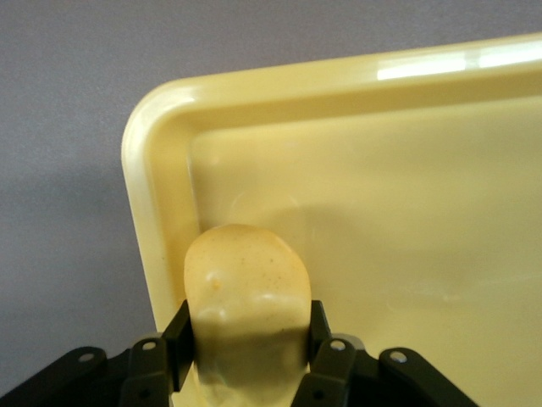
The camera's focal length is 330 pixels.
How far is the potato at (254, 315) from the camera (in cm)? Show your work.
Physical size ≈ 4.7 cm
Opposite edges: (190, 315), (311, 315)
Apparent size = 311 − 190 = 121 px
Depth = focal length × physical size / apparent size = 330 × 4.7 / 121 = 12.8 cm
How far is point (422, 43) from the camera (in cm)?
17.1
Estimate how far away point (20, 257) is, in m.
0.225
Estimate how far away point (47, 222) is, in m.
0.217
